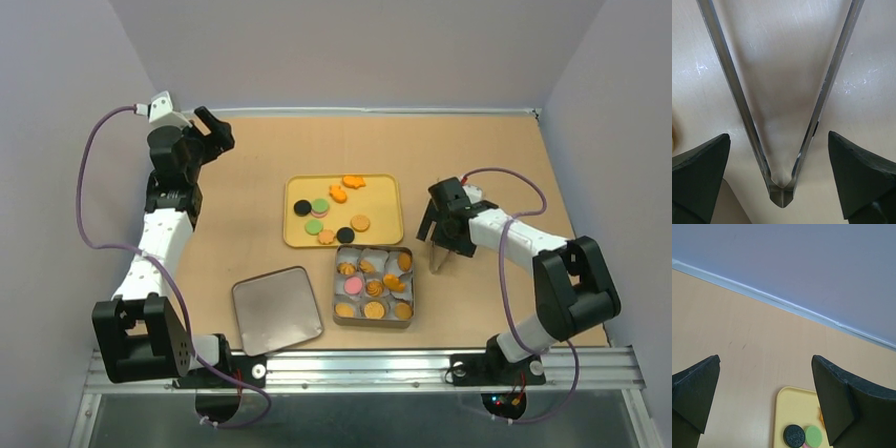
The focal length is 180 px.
**Question:** What's the depth to the green cookie at x=814, y=436? Report lengths in cm. Number only.
**Answer:** 40.2

**Question:** Quick one: depth of the black cookie at x=794, y=435? Report lengths in cm. Number only.
**Answer:** 38.2

**Question:** Could you estimate how far the spot at pixel x=711, y=295 is from the camera? Report lengths in cm. Number only.
**Answer:** 46.4

